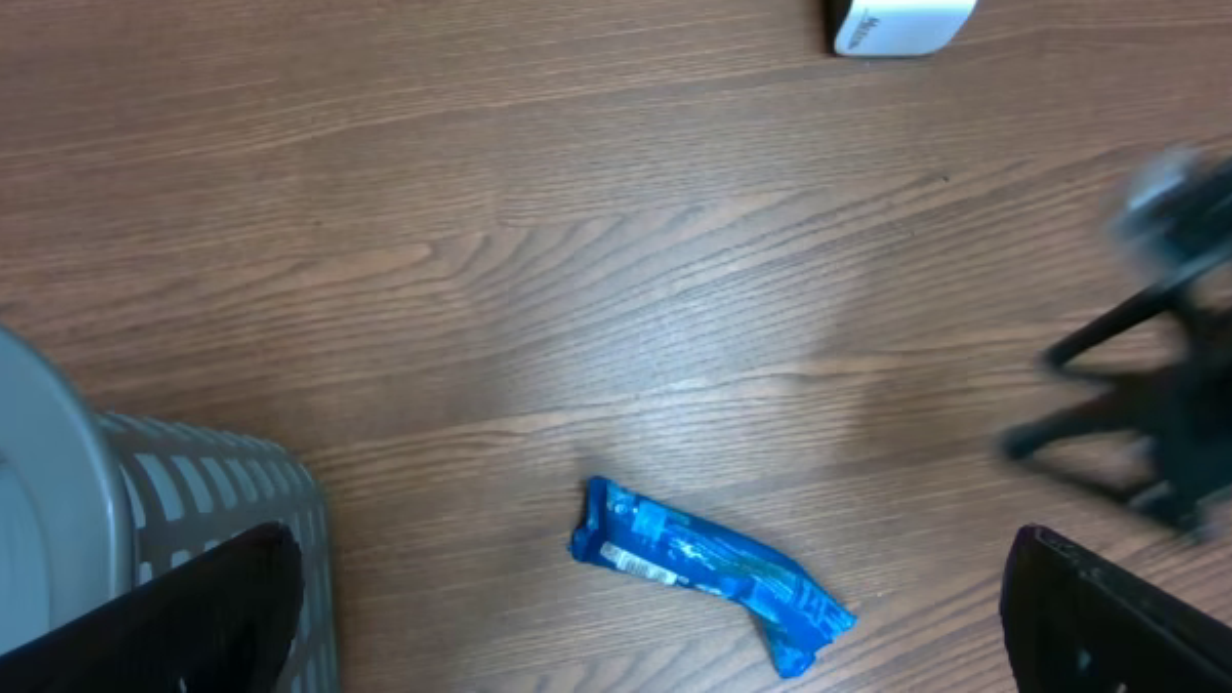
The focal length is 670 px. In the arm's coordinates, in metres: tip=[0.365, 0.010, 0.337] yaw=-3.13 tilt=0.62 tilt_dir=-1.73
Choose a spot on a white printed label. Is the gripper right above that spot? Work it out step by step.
White printed label: pixel (636, 566)
Where the gripper would land: (577, 458)
Offset right in the picture: about 0.036 m
Offset up in the picture: about -0.063 m
Picture right, in the arm's axes = (cos(yaw), sin(yaw)) = (cos(-3.13), sin(-3.13)) = (-1.000, -0.012)
Picture up, in the arm's axes = (-sin(yaw), cos(yaw)) = (0.012, -1.000)
Move = offset right * picture right + offset up * picture up = 0.036 * (-1.000, -0.012) + (-0.063) * (0.012, -1.000) = (-0.037, 0.063) m
Target = tip + move = (0.365, 0.010) + (-0.037, 0.063) = (0.328, 0.073) m
Length of the move = sqrt((-0.037)^2 + 0.063^2) = 0.073 m
Lined up (within 0.02 m)? 0.073 >= 0.02, so no
